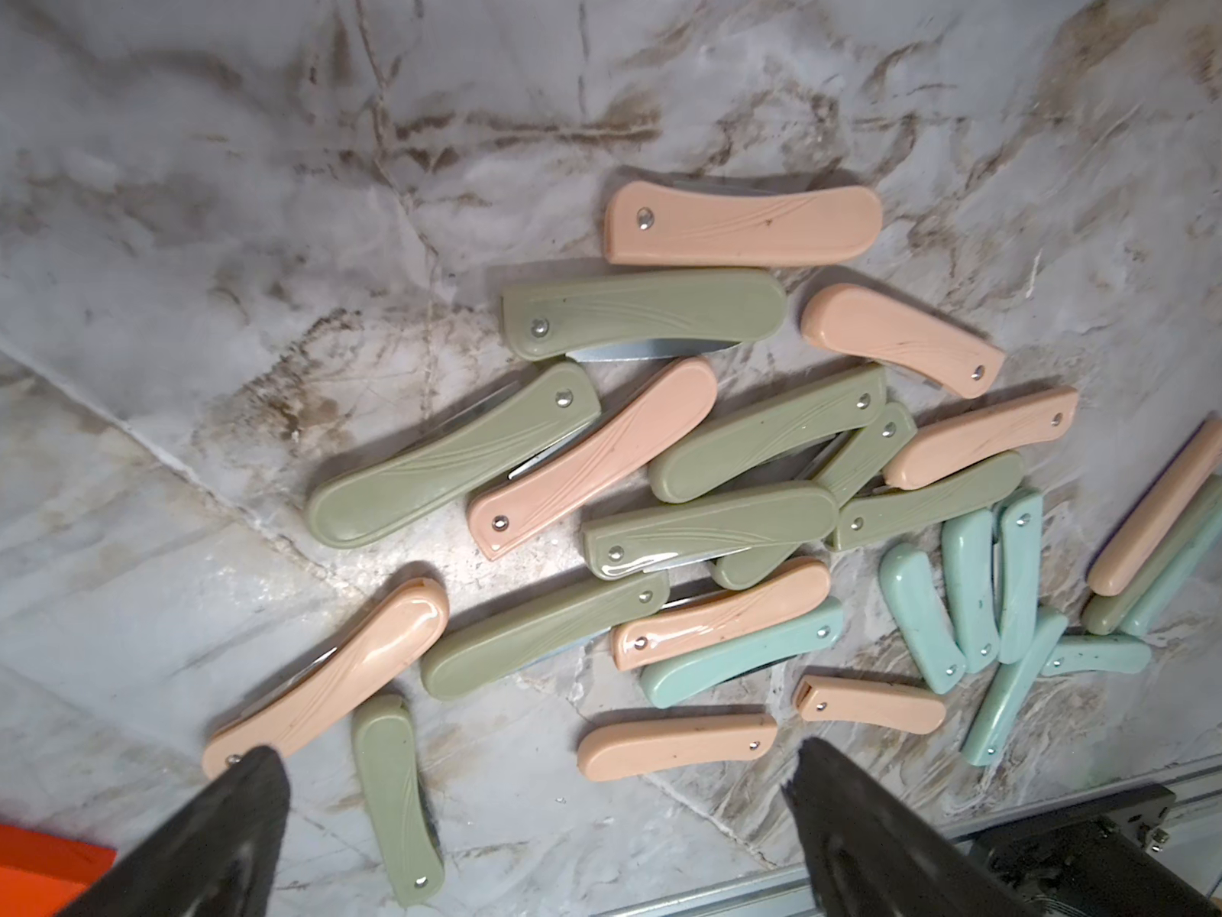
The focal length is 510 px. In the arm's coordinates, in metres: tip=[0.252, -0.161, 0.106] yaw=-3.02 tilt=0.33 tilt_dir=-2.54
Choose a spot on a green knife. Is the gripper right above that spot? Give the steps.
Green knife: pixel (499, 644)
Spot straight below the gripper: (461, 543)
Error right in the picture ≈ 0.011 m
Error up in the picture ≈ -0.035 m
Picture right, in the arm's axes = (cos(yaw), sin(yaw)) = (cos(-3.02), sin(-3.02)) = (-0.993, -0.121)
Picture up, in the arm's axes = (-sin(yaw), cos(yaw)) = (0.121, -0.993)
Move = error right * picture right + error up * picture up = 0.011 * (-0.993, -0.121) + (-0.035) * (0.121, -0.993) = (-0.015, 0.033) m
Goal = tip + move = (0.252, -0.161) + (-0.015, 0.033) = (0.237, -0.128) m
Distance to move = sqrt((-0.015)^2 + 0.033^2) = 0.036 m
Lined up (within 0.02 m)? 0.036 >= 0.02, so no
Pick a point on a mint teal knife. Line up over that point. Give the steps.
Mint teal knife: pixel (673, 679)
Spot straight below the gripper: (461, 543)
Error right in the picture ≈ 0.083 m
Error up in the picture ≈ -0.064 m
Picture right, in the arm's axes = (cos(yaw), sin(yaw)) = (cos(-3.02), sin(-3.02)) = (-0.993, -0.121)
Picture up, in the arm's axes = (-sin(yaw), cos(yaw)) = (0.121, -0.993)
Move = error right * picture right + error up * picture up = 0.083 * (-0.993, -0.121) + (-0.064) * (0.121, -0.993) = (-0.090, 0.054) m
Goal = tip + move = (0.252, -0.161) + (-0.090, 0.054) = (0.162, -0.107) m
Distance to move = sqrt((-0.090)^2 + 0.054^2) = 0.105 m
Lined up before the move (within 0.02 m)? 0.105 >= 0.02, so no
